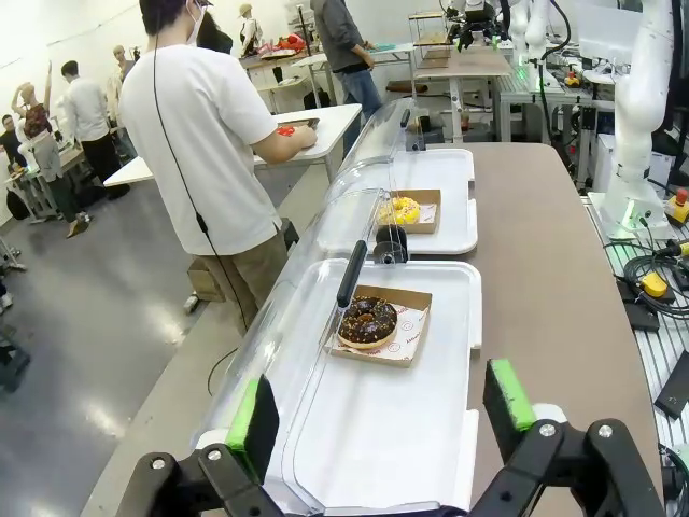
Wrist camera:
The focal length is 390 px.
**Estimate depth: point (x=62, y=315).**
about 225 centimeters

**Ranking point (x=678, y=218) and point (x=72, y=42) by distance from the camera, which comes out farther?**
point (x=72, y=42)

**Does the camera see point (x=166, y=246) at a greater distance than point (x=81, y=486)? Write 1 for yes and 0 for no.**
1

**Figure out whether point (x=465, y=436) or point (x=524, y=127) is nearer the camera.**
point (x=465, y=436)

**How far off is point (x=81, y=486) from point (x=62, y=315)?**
about 145 centimeters

